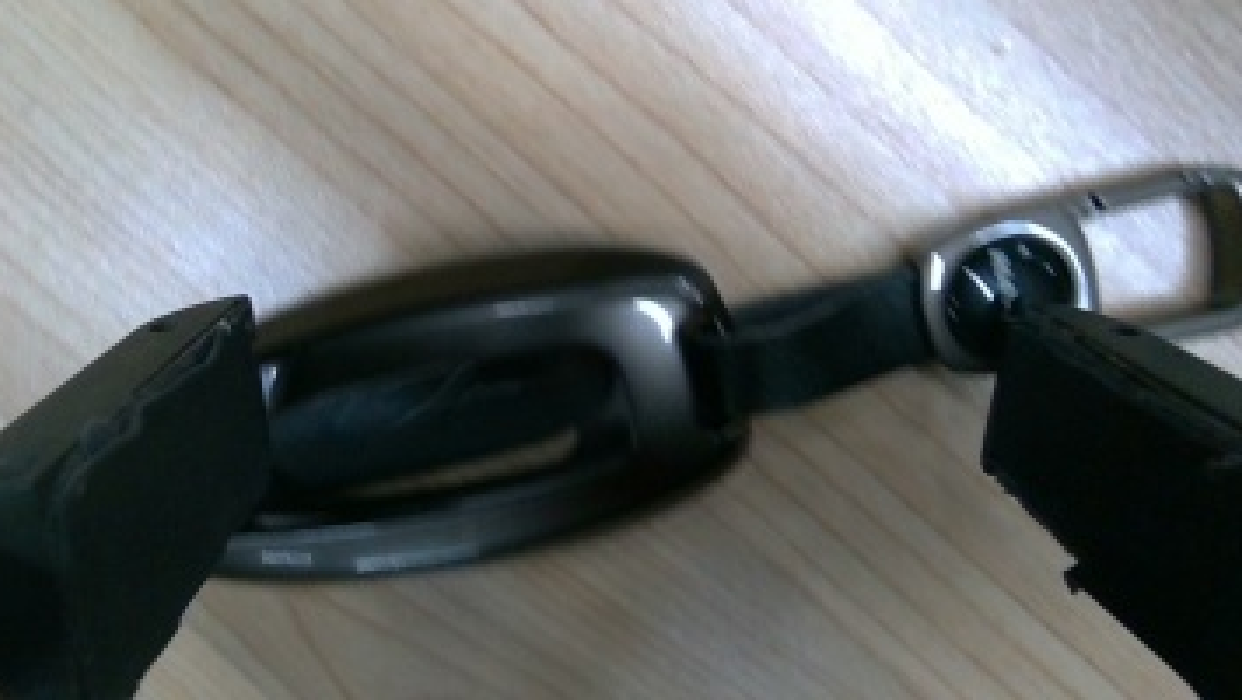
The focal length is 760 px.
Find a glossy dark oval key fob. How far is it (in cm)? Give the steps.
Position in the image: (491, 414)
Edge pixels: (442, 271), (492, 550)
Size in the image = √((492 − 442)² + (550 − 271)²) = 283 px
True size ≈ 4.2 cm
Depth = focal length × true size / size in the image = 760 × 4.2 / 283 = 11.3 cm
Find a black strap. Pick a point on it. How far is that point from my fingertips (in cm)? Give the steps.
Where the fingertips would meet: at (615, 323), depth ≈ 11.2 cm
Black strap: at (816, 341), depth ≈ 10.3 cm
Forward = object depth − fingertip depth = 10.3 − 11.2 = -0.9 cm
Right of the fingertips ≈ 2.7 cm
Down from the fingertips ≈ 0.2 cm
Distance = √(forward² + right² + down²) = √((-0.9)² + 2.7² + 0.2²) = 2.9 cm
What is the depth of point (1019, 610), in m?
0.110
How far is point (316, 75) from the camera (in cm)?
10.8
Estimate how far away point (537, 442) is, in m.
0.112
